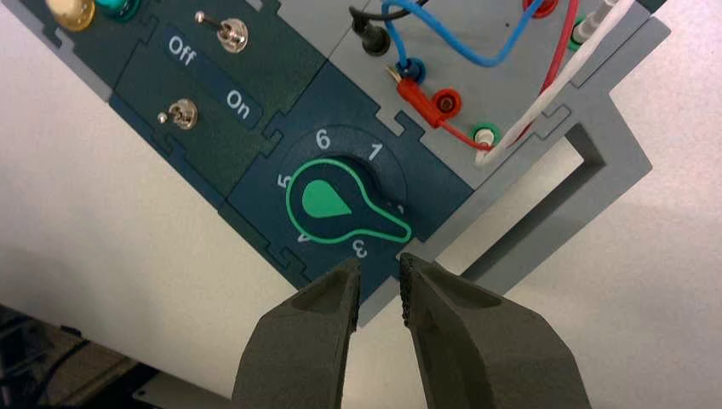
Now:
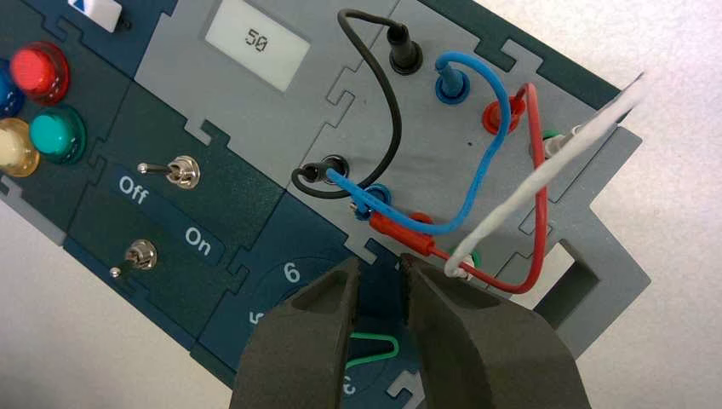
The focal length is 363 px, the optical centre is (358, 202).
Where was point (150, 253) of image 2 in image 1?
[191, 112]
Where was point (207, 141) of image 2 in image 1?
[258, 7]
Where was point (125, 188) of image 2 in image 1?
[174, 49]
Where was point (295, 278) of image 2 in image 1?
[325, 144]
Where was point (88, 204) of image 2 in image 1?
[136, 62]
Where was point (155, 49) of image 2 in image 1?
out of view
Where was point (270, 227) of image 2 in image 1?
[308, 94]
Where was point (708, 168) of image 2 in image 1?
out of view
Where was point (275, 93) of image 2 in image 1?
out of view
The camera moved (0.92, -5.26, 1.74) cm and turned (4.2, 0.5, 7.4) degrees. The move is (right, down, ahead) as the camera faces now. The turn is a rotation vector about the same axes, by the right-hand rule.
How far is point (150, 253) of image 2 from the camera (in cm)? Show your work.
In image 1: (191, 112)
Lens distortion: small
Without the rotation = (191, 112) rotated by (-4.2, -0.5, -7.4) degrees = (181, 162)
Disparity in y = 162 - 253 = -91 px
Pixels from centre = 162 - 202 = -40 px
Depth = (focal length * move down - pixels from centre * move ahead) / disparity = (363 * (-5.26) - (-40) * 1.74) / (-91) = (-1909.38 - (-69.6)) / (-91) = -1839.78 / (-91) = 20.2 cm
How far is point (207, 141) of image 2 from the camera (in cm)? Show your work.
In image 1: (258, 7)
Lens distortion: small
Without the rotation = (258, 7) rotated by (-4.2, -0.5, -7.4) degrees = (236, 54)
Disparity in y = 54 - 141 = -87 px
Pixels from centre = 54 - 202 = -148 px
Depth = (focal length * move down - pixels from centre * move ahead) / disparity = (363 * (-5.26) - (-148) * 1.74) / (-87) = (-1909.38 - (-257.52)) / (-87) = -1651.86 / (-87) = 19.0 cm
